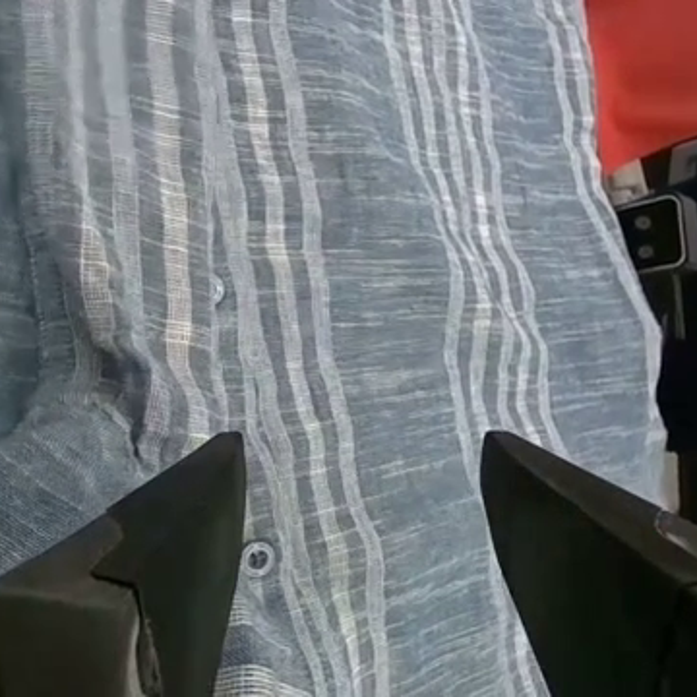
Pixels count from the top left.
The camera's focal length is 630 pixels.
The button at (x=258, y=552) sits 13.2cm from the gripper's fingertips.
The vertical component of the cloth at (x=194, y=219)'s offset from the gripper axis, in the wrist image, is 2.5cm up.
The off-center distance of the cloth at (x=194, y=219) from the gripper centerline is 5.0cm to the left.
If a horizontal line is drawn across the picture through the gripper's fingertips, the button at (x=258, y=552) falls below it.
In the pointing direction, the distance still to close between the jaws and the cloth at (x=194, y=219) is 13.0cm.
